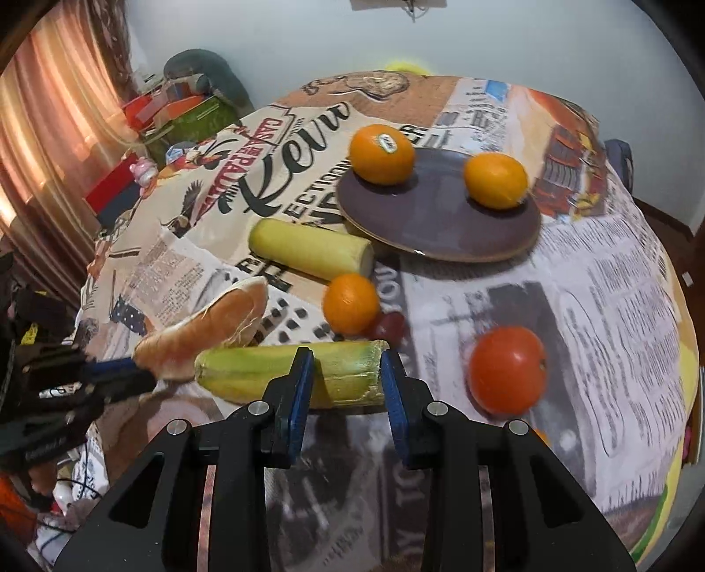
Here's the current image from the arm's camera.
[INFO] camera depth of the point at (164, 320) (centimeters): 21
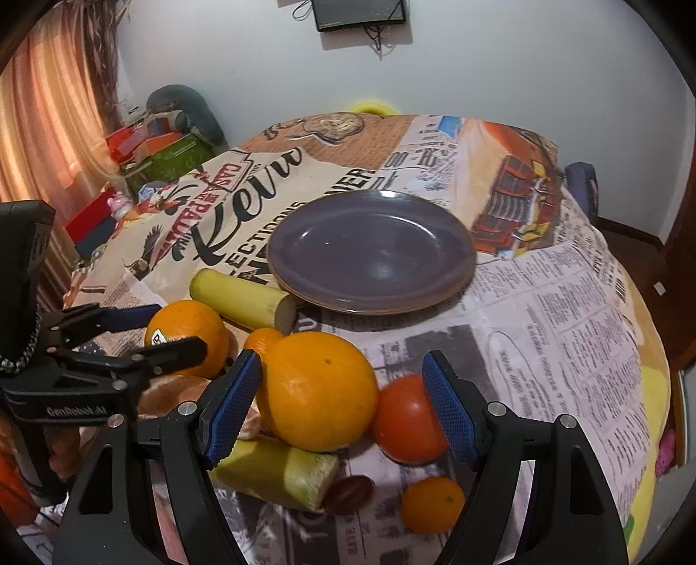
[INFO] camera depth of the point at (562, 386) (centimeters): 13
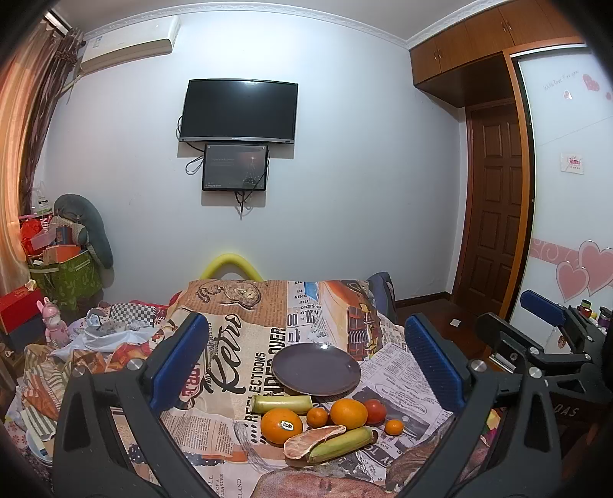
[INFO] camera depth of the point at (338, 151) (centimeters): 154
